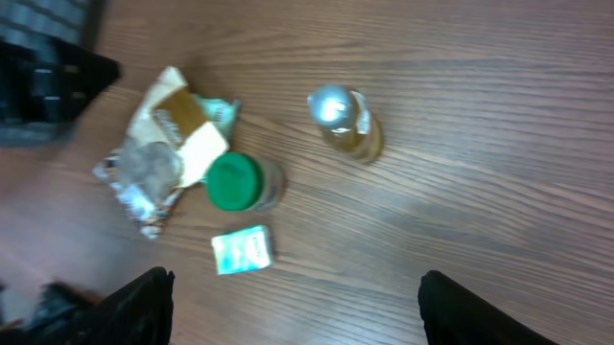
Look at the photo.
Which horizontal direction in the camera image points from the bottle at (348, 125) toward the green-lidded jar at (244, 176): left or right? left
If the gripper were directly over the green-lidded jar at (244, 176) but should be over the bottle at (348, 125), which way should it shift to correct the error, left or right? right
